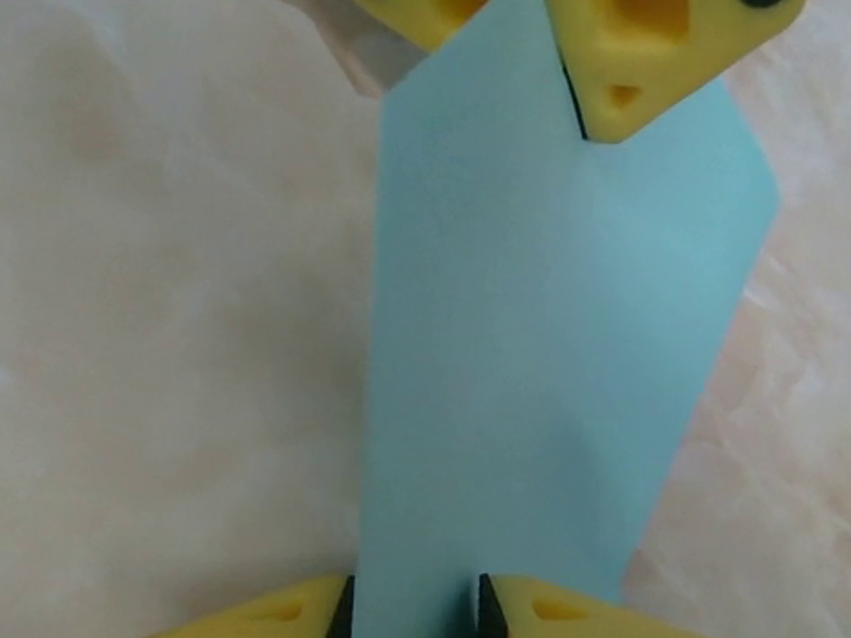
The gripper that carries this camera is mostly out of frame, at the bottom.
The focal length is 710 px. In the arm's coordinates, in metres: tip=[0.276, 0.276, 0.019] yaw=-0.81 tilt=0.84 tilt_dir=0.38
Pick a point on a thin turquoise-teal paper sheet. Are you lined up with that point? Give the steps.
Thin turquoise-teal paper sheet: at (557, 275)
Going straight down, the gripper lands at: (421, 609)
Offset right in the image ≈ 0.017 m
Offset up in the image ≈ 0.046 m
Image right, in the arm's axes = (cos(yaw), sin(yaw)) = (cos(-0.81), sin(-0.81)) = (0.689, -0.724)
Image up, in the arm's axes = (-sin(yaw), cos(yaw)) = (0.724, 0.689)
Move = offset right · image right + offset up · image up = 0.017 · (0.689, -0.724) + 0.046 · (0.724, 0.689) = (0.045, 0.019) m
Target = tip + move = (0.276, 0.276) + (0.045, 0.019) = (0.321, 0.295) m
Distance to move = √(0.045² + 0.019²) = 0.049 m
Lined up (within 0.02 m)? 0.049 ≥ 0.02, so no
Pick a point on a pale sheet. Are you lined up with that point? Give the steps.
Pale sheet: at (106, 150)
Going straight down, the gripper lands at: (421, 609)
Offset right in the image ≈ -0.047 m
Offset up in the image ≈ 0.064 m
Image right, in the arm's axes = (cos(yaw), sin(yaw)) = (cos(-0.81), sin(-0.81)) = (0.689, -0.724)
Image up, in the arm's axes = (-sin(yaw), cos(yaw)) = (0.724, 0.689)
Move = offset right · image right + offset up · image up = -0.047 · (0.689, -0.724) + 0.064 · (0.724, 0.689) = (0.014, 0.078) m
Target = tip + move = (0.276, 0.276) + (0.014, 0.078) = (0.290, 0.354) m
Distance to move = √(0.014² + 0.078²) = 0.079 m
Lined up (within 0.02 m)? 0.079 ≥ 0.02, so no
